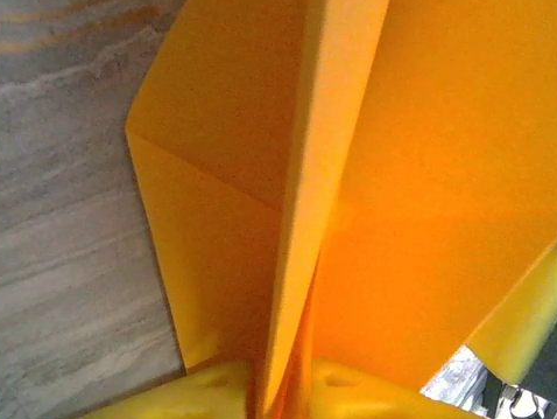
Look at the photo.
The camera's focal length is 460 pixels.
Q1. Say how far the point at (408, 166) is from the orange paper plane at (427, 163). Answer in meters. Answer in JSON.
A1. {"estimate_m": 0.003}

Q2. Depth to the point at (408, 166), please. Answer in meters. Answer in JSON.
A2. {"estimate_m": 0.070}

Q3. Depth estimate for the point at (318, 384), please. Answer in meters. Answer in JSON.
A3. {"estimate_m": 0.076}

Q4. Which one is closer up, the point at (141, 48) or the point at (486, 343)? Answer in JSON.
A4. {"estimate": "point at (141, 48)"}

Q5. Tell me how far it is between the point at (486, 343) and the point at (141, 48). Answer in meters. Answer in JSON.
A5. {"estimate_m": 0.080}

